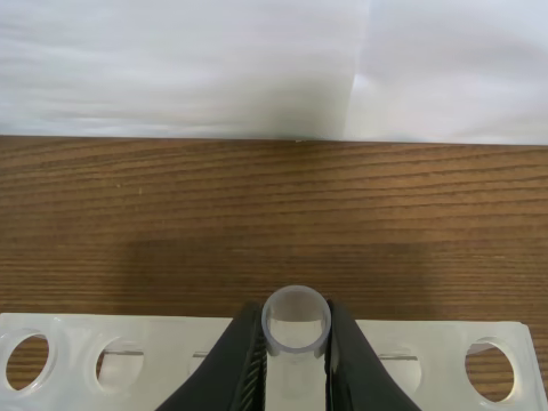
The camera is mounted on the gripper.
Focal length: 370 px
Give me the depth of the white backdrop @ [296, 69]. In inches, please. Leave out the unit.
8.6
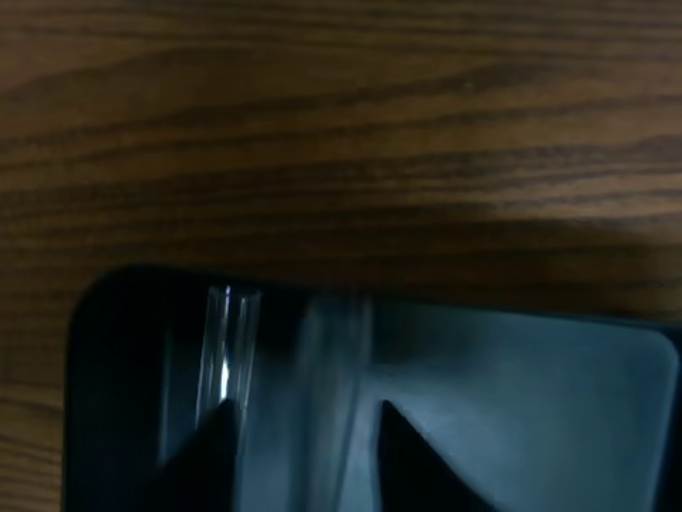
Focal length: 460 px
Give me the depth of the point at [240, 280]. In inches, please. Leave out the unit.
6.0
